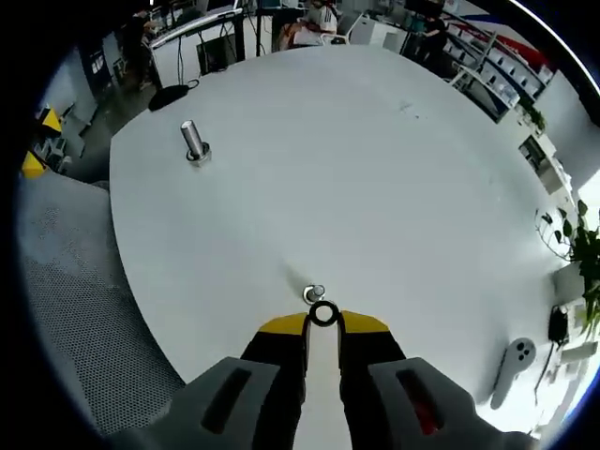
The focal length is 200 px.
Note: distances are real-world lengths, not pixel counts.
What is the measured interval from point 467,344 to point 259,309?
0.271 metres

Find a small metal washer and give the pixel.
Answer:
(324, 313)

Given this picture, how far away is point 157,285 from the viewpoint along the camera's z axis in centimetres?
16.3

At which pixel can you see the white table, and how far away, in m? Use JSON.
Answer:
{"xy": [375, 169], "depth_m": 0.260}

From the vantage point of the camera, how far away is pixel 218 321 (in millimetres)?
162

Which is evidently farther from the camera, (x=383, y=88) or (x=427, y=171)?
(x=383, y=88)

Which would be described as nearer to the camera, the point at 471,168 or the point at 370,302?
the point at 370,302

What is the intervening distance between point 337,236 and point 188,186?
199mm

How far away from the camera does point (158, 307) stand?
0.154 m

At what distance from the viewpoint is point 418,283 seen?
0.201 meters

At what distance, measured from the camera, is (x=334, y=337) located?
170mm

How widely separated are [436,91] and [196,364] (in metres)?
0.881

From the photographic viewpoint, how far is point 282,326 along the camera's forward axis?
8.7 centimetres

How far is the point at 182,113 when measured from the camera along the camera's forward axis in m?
0.280

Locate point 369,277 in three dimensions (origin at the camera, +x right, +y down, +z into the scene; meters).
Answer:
(0.057, 0.054, 0.199)

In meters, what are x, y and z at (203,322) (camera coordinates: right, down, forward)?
(-0.112, 0.097, 0.158)

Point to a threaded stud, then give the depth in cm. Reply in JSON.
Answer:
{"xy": [314, 295], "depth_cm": 18.2}

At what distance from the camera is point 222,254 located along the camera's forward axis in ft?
0.622

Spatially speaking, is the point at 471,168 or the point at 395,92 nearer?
the point at 471,168

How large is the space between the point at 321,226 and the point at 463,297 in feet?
0.706
